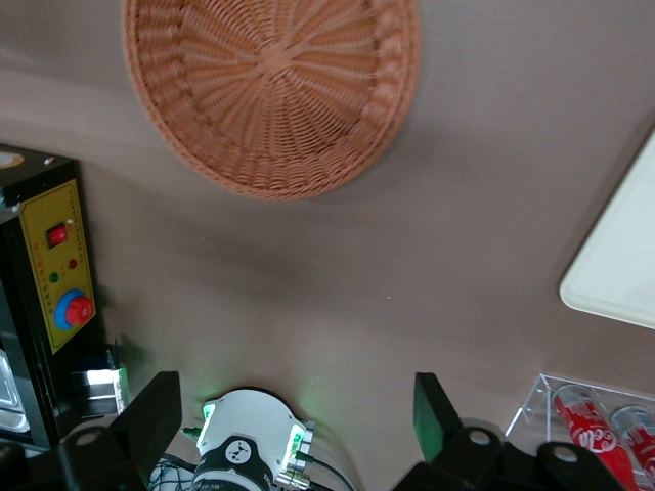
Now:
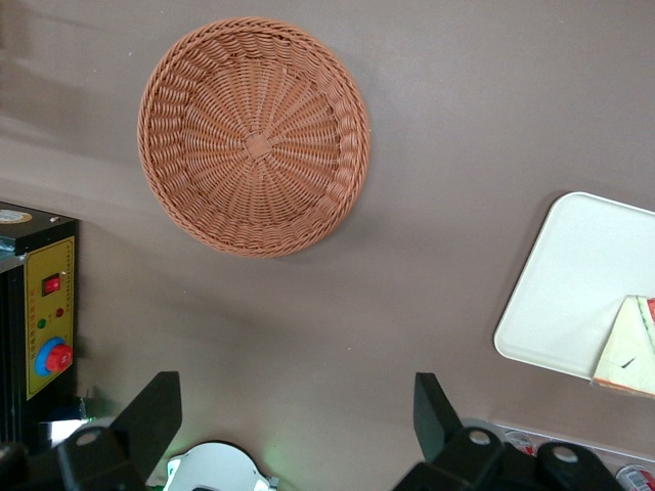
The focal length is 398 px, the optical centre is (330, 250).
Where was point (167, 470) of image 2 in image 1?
[203, 412]
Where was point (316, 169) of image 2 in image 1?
[349, 86]
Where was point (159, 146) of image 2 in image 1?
[153, 65]
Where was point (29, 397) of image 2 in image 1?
[54, 351]
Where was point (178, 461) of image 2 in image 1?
[213, 406]
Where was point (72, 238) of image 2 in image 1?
[73, 182]
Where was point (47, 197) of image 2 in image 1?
[39, 135]
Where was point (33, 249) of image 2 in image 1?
[27, 197]
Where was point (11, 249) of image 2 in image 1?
[1, 199]
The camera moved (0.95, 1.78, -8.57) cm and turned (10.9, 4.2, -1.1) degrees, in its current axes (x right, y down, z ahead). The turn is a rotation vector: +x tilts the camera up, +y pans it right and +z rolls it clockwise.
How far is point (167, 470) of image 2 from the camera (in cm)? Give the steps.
Same point in image 1: (203, 412)
Lens distortion: small
Without the rotation = (203, 412) rotated by (-10.9, -4.2, 1.1) degrees = (150, 512)
Shift in y = 512 − 470 = 42 px
Pixels from centre = 512 − 250 = 262 px
Depth = (focal length × move down − pixels from centre × move ahead) ÷ shift = (398 × 1.78 − 262 × (-8.57)) ÷ 42 = (708.44 − (-2245.34)) ÷ 42 = 2953.78 ÷ 42 = 70.3 cm
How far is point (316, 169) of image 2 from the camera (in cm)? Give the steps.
Same point in image 1: (349, 86)
Lens distortion: small
Without the rotation = (349, 86) rotated by (-10.9, -4.2, 1.1) degrees = (322, 169)
Shift in x = 322 − 316 = 6 px, too small to triangulate
Depth ≈ 53.9 cm
